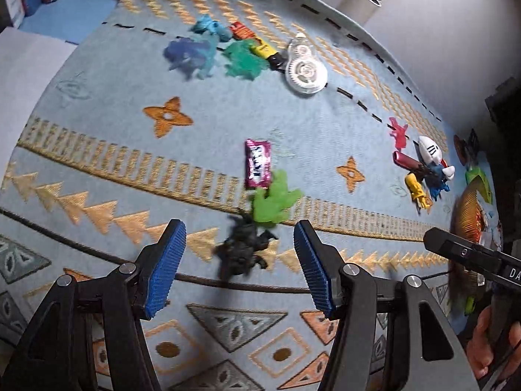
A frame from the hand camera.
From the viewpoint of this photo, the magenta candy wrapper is 19.5 cm away.
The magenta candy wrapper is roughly 2.2 cm across.
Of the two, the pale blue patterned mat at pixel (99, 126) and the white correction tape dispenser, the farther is the white correction tape dispenser.
